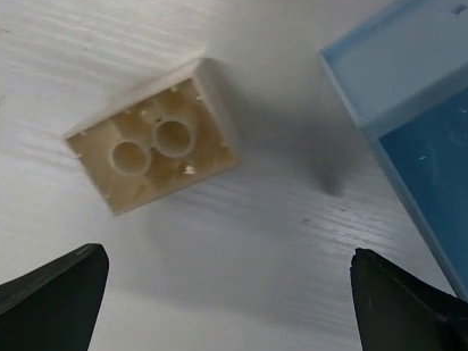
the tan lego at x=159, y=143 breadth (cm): 3
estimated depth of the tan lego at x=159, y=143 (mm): 138
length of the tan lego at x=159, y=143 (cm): 5
